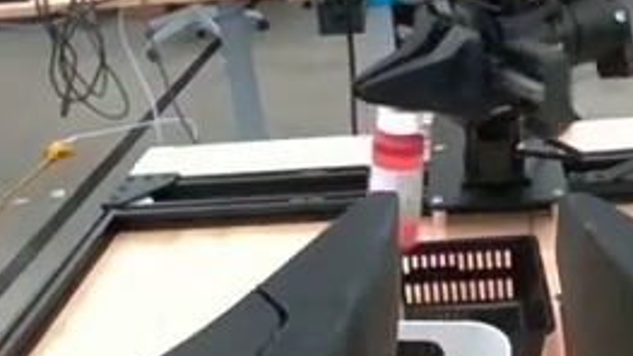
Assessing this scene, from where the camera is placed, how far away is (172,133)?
3.141 meters

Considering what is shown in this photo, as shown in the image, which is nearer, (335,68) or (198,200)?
(198,200)

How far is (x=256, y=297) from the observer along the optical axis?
0.078 m

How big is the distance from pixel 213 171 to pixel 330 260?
2.514 feet

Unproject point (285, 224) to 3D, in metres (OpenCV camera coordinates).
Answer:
(-0.026, 0.042, 0.744)

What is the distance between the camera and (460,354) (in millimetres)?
460

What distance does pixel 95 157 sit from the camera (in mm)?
3061

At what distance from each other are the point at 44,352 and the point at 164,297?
96 millimetres

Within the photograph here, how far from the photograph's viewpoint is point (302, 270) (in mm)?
82

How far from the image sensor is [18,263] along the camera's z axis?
8.090 ft

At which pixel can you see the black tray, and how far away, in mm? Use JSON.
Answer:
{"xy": [477, 277], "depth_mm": 581}

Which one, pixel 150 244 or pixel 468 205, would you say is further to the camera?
pixel 150 244

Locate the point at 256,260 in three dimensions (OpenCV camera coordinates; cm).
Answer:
(-4.9, 7.0, 69.9)

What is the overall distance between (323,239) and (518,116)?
616mm

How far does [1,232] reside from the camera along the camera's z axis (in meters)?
2.681

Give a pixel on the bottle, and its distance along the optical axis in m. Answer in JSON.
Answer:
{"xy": [395, 157], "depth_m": 0.531}

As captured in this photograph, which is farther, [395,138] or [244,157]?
[244,157]

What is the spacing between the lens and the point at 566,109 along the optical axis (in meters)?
0.452

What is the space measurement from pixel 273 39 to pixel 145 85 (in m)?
0.748
